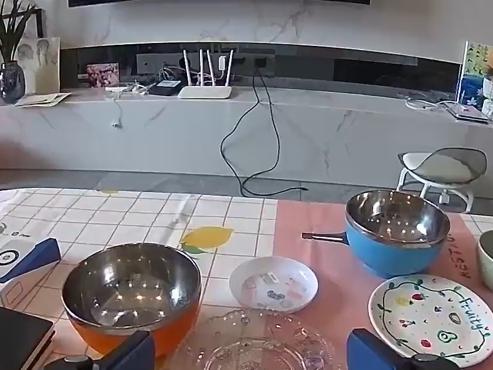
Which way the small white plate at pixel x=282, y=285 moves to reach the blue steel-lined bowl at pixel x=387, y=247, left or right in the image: right.
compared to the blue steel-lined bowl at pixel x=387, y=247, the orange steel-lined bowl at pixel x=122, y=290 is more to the left in this shot.
